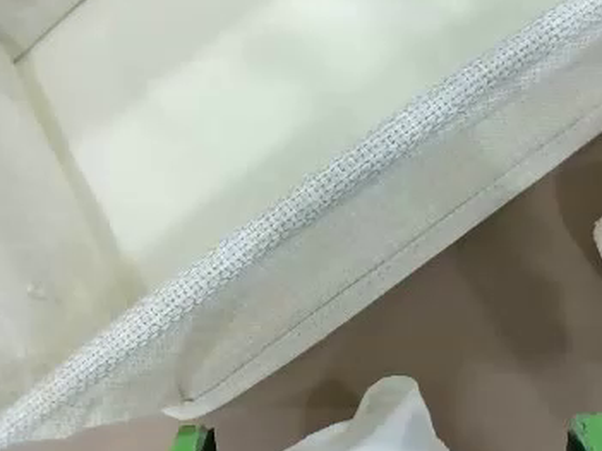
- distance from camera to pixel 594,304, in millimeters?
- 221 mm
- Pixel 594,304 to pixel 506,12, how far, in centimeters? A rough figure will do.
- 13 cm
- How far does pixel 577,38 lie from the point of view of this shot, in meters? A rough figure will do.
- 0.12 m
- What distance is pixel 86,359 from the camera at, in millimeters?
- 125 mm
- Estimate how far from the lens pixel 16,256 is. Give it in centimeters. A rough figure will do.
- 20 cm
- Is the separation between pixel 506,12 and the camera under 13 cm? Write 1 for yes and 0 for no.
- 0
